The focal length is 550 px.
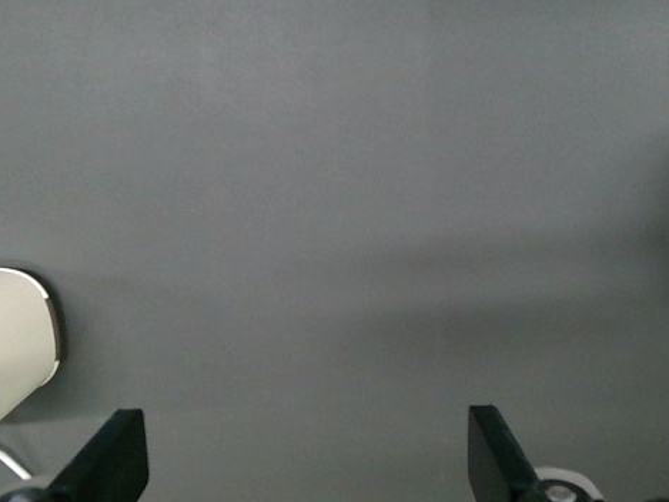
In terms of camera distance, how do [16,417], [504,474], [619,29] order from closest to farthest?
1. [504,474]
2. [619,29]
3. [16,417]

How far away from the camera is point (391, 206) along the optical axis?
1.841ft

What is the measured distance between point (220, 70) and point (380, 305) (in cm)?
28.7

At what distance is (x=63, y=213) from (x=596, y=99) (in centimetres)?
54.9

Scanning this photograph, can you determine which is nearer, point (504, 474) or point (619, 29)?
point (504, 474)

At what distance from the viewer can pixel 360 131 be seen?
0.544m

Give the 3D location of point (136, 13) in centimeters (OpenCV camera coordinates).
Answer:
(-18.9, -22.6, 52.0)

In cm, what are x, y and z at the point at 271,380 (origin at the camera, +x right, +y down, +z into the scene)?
(-6.8, 14.0, 60.8)

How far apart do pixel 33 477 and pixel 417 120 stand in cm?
58.3

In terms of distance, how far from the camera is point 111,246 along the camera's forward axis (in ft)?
1.888

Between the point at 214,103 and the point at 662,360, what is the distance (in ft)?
1.792

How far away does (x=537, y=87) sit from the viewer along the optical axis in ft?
1.743

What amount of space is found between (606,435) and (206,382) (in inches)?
17.73

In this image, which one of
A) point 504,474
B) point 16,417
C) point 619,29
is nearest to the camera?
point 504,474

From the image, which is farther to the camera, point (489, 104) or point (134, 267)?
point (134, 267)

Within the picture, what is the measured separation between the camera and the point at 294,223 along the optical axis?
56.7cm

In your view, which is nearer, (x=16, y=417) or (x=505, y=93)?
(x=505, y=93)

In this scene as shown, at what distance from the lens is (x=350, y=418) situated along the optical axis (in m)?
0.617

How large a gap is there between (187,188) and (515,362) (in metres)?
0.393

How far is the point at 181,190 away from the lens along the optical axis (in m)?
0.561

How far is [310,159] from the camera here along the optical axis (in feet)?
1.808

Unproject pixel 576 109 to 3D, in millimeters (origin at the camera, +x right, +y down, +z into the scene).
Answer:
(240, -140, 535)

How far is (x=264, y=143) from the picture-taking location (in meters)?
0.548
